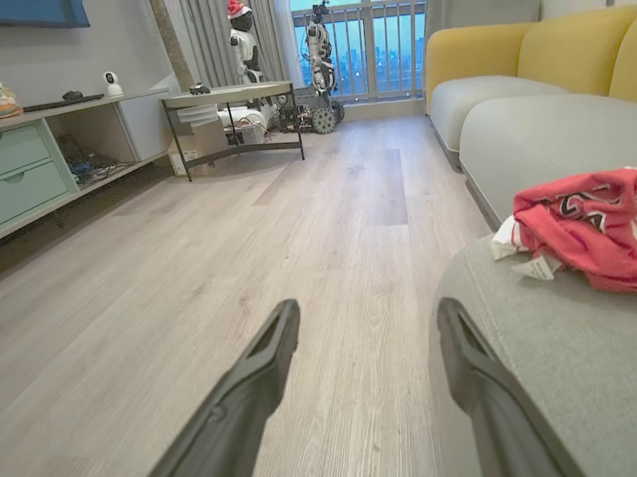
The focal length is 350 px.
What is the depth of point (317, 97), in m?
3.08
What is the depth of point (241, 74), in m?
3.03
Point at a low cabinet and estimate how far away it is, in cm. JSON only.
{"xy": [0, 169], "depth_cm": 124.6}
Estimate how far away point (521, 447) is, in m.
0.06
